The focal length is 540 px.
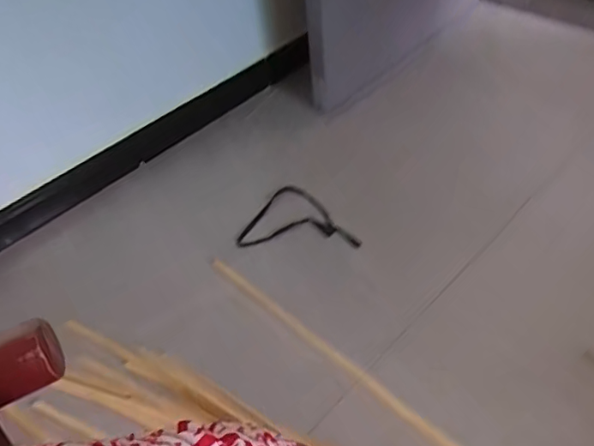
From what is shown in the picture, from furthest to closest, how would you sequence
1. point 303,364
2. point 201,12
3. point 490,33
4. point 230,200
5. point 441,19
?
1. point 490,33
2. point 441,19
3. point 230,200
4. point 201,12
5. point 303,364

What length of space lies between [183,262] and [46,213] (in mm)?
361

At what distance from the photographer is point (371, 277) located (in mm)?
1110

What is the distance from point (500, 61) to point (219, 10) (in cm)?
101.3

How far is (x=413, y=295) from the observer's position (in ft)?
3.501

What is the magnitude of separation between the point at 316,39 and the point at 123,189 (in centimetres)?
62.1

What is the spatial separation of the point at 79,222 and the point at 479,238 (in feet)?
3.158

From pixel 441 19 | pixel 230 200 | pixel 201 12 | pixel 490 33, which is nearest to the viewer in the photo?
pixel 201 12

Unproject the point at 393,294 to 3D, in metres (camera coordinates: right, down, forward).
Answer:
(0.193, 0.144, 1.075)

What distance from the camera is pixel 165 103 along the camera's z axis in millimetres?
1375

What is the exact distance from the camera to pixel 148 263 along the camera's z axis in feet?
4.732

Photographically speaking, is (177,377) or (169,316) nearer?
(177,377)

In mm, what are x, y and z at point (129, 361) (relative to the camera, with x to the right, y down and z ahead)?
(-317, 263, 1017)

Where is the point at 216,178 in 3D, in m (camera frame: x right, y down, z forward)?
(-0.220, -0.120, 1.459)

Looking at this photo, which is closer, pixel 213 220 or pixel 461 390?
pixel 461 390

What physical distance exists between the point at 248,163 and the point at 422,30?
65.3cm

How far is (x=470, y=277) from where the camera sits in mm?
1065

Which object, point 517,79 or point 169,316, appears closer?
point 169,316

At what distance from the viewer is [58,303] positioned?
55.04 inches

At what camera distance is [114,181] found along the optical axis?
56.77 inches

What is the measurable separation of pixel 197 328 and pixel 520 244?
671 millimetres

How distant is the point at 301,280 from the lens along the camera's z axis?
1.135 meters

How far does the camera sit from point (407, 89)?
5.467 feet
